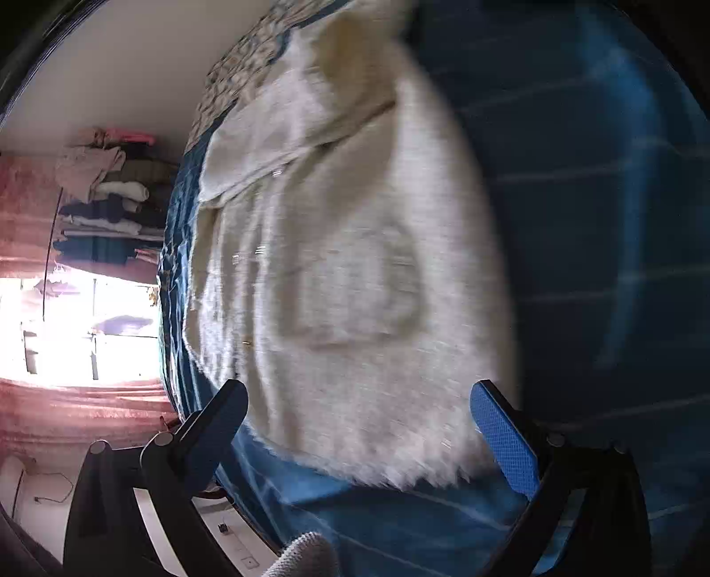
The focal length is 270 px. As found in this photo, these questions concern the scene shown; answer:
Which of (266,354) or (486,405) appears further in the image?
(266,354)

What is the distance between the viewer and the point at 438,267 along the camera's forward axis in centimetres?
15.6

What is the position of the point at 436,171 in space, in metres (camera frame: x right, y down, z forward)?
(0.050, -0.083, 0.155)

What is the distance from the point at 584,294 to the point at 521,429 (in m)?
0.09

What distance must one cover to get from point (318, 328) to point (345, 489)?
0.14m

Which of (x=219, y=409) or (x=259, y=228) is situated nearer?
(x=219, y=409)

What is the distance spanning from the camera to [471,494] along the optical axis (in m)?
0.13

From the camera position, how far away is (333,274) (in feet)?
0.71

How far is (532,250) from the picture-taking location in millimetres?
124

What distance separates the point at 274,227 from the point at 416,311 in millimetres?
179

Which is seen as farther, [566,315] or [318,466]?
[318,466]

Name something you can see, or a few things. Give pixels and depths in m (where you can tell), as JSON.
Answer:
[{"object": "large cream fuzzy garment", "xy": [337, 249], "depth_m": 0.215}, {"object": "bright window", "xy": [67, 329]}]

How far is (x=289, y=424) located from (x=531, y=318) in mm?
225

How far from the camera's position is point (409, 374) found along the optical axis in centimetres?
15.8

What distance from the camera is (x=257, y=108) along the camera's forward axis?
0.32m

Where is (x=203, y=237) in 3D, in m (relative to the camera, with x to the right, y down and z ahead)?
(-0.303, -0.122, 0.453)

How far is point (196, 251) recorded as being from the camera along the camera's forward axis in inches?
17.74

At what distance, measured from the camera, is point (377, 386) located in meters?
0.18
